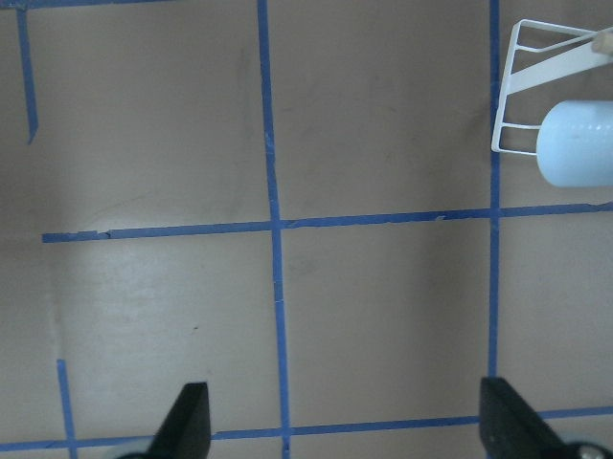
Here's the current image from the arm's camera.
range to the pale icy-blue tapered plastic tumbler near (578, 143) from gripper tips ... 311 millimeters
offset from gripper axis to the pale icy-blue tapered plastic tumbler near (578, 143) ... right by 204 millimeters, then up by 104 millimeters
